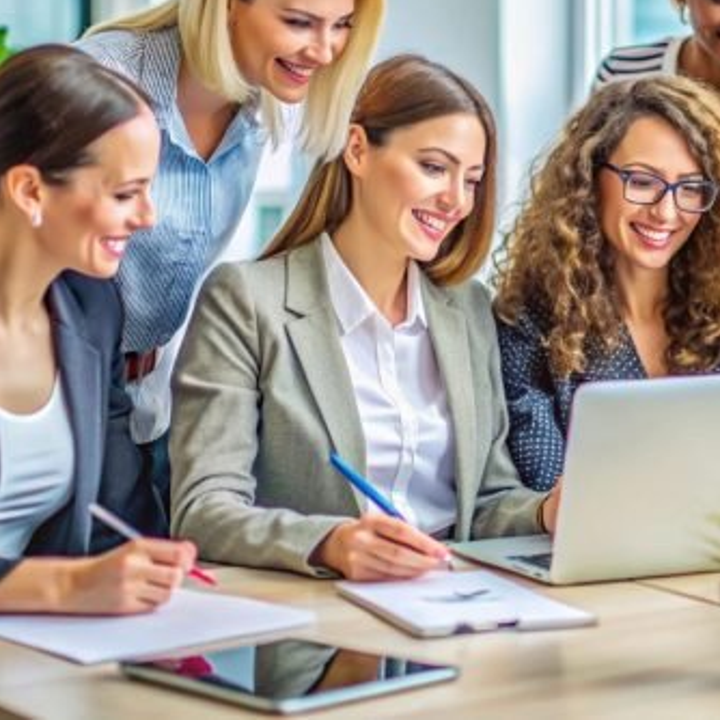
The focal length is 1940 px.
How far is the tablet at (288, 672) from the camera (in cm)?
158.1
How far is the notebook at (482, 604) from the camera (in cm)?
185.2
